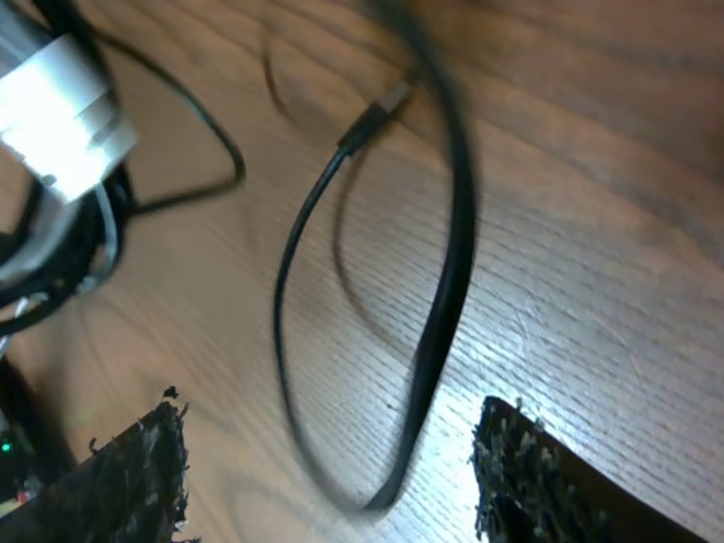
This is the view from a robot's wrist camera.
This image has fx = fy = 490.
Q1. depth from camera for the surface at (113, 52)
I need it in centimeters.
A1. About 32 cm.

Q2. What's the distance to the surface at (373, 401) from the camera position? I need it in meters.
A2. About 0.22 m.

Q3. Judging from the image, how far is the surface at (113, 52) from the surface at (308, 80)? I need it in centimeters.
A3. About 18 cm.

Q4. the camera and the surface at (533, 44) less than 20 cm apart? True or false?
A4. True.

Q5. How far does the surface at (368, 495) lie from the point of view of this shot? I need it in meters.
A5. About 0.22 m.

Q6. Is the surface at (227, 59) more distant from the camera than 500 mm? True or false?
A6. False.

